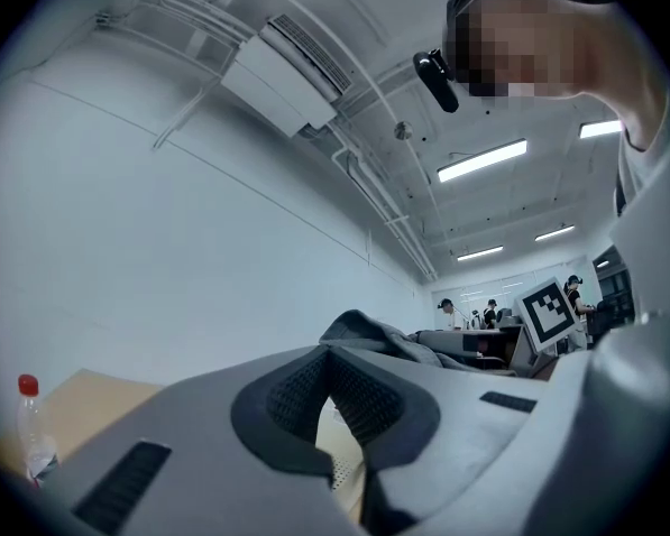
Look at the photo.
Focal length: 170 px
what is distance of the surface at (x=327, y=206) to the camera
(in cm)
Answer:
The camera is 202.6 centimeters from the surface at (x=327, y=206).
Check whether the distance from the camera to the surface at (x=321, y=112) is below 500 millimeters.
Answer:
No.
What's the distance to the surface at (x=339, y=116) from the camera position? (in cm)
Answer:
148.2 centimeters or so.
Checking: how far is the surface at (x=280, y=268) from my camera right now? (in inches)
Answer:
51.4 inches or so.
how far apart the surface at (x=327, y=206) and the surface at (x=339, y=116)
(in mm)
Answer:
Best guess: 1077 millimeters.
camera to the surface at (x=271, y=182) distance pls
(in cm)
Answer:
Around 140.2 centimeters.
